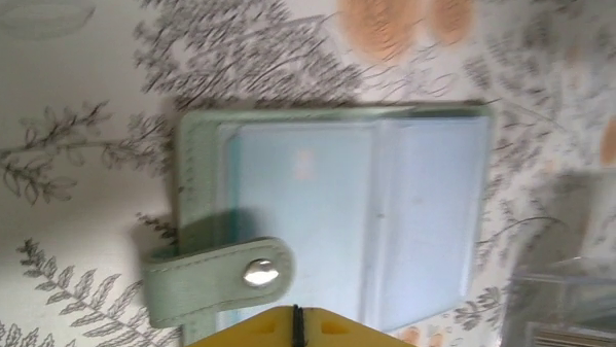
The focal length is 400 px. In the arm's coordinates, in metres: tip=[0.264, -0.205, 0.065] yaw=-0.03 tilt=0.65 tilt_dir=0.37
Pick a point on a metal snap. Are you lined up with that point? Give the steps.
Metal snap: pixel (260, 273)
Spot straight below the gripper: (232, 274)
Gap right in the image ≈ 0.009 m
Gap up in the image ≈ -0.001 m
Image right, in the arm's axes = (cos(yaw), sin(yaw)) = (cos(-0.03), sin(-0.03)) = (1.000, -0.030)
Image up, in the arm's axes = (-sin(yaw), cos(yaw)) = (0.030, 1.000)
Move = gap right × image right + gap up × image up = 0.009 × (1.000, -0.030) + (-0.001) × (0.030, 1.000) = (0.009, -0.001) m
Goal = tip + move = (0.264, -0.205) + (0.009, -0.001) = (0.273, -0.206) m
Length of the move = √(0.009² + (-0.001)²) = 0.009 m
Lined up (within 0.02 m)? 0.009 < 0.02, so yes
